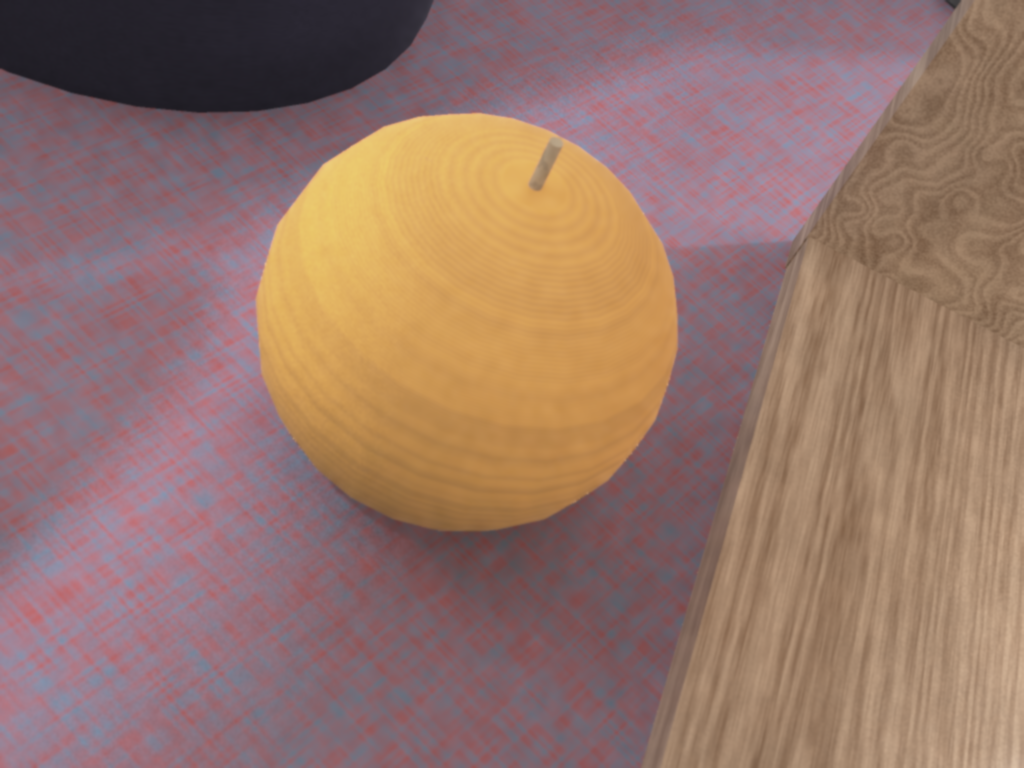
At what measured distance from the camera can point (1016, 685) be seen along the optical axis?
0.29 m

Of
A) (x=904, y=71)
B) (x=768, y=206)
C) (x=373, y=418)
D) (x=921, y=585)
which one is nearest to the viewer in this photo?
(x=373, y=418)

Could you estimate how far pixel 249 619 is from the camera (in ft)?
0.83

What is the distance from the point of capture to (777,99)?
42.0 centimetres

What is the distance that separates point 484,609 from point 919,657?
9.0 centimetres

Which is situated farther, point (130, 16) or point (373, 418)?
point (130, 16)

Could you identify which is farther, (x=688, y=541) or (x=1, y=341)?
(x=688, y=541)

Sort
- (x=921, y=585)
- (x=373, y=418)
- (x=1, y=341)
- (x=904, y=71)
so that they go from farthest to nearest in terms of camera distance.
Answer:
(x=904, y=71) → (x=921, y=585) → (x=1, y=341) → (x=373, y=418)

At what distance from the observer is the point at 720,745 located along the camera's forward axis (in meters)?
0.26

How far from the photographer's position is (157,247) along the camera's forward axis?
0.30 m

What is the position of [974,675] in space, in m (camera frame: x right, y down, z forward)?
(0.094, 0.060, 0.286)

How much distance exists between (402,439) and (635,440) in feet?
0.15

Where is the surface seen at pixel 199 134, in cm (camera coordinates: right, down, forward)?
(-7.2, -5.8, 32.5)

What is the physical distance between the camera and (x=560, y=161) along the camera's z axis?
24.7 centimetres

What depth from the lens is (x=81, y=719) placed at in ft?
0.75

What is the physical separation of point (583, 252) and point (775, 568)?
0.09 m

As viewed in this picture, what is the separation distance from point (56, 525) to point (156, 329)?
0.168 feet

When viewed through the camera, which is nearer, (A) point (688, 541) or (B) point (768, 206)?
(A) point (688, 541)

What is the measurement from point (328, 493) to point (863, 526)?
115 mm

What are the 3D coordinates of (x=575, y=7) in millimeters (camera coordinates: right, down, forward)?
(19, -111, 413)

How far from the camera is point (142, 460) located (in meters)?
0.27

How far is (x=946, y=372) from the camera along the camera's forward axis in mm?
345
